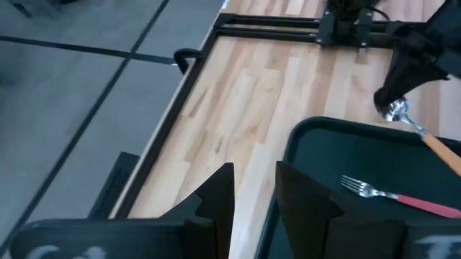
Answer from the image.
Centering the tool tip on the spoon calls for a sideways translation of 9 inches right.
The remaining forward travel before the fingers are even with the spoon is 10 inches.
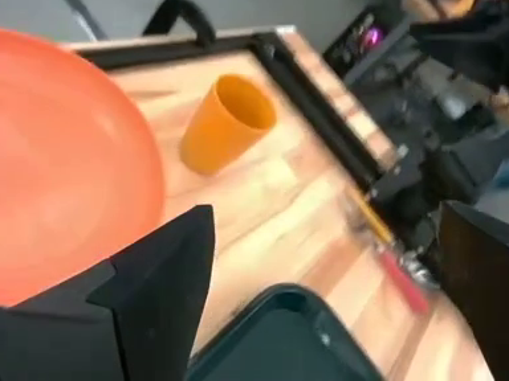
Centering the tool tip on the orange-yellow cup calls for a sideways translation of 3 inches left.
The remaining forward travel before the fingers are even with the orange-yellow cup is 13 inches.
